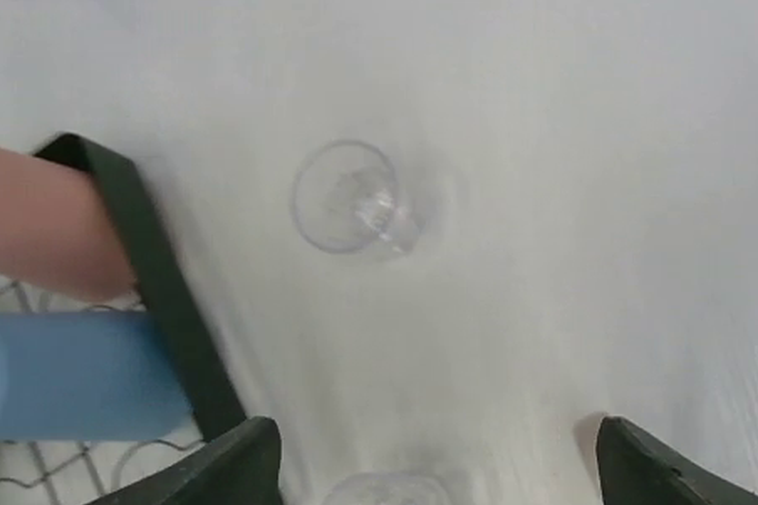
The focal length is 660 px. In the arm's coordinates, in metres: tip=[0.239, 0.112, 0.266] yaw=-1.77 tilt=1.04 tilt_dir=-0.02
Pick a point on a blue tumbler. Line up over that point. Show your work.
Blue tumbler: pixel (10, 374)
Where the gripper would land: (567, 428)
Gap right in the image ≈ -0.240 m
Gap up in the image ≈ 0.023 m
Image right, in the arm's axes = (cos(yaw), sin(yaw)) = (cos(-1.77), sin(-1.77)) = (-0.198, -0.980)
Image up, in the arm's axes = (-sin(yaw), cos(yaw)) = (0.980, -0.198)
Move = gap right · image right + gap up · image up = -0.240 · (-0.198, -0.980) + 0.023 · (0.980, -0.198) = (0.070, 0.231) m
Goal = tip + move = (0.239, 0.112) + (0.070, 0.231) = (0.309, 0.343) m
Distance to move = √(0.070² + 0.231²) = 0.241 m
Lined up already (within 0.02 m)? 0.241 ≥ 0.02, so no
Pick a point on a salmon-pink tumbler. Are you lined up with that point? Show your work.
Salmon-pink tumbler: pixel (19, 215)
Where the gripper would land: (567, 428)
Gap right in the image ≈ -0.278 m
Gap up in the image ≈ 0.113 m
Image right, in the arm's axes = (cos(yaw), sin(yaw)) = (cos(-1.77), sin(-1.77)) = (-0.198, -0.980)
Image up, in the arm's axes = (-sin(yaw), cos(yaw)) = (0.980, -0.198)
Move = gap right · image right + gap up · image up = -0.278 · (-0.198, -0.980) + 0.113 · (0.980, -0.198) = (0.166, 0.250) m
Goal = tip + move = (0.239, 0.112) + (0.166, 0.250) = (0.405, 0.362) m
Distance to move = √(0.166² + 0.250²) = 0.300 m
Lined up (within 0.02 m)? 0.300 ≥ 0.02, so no
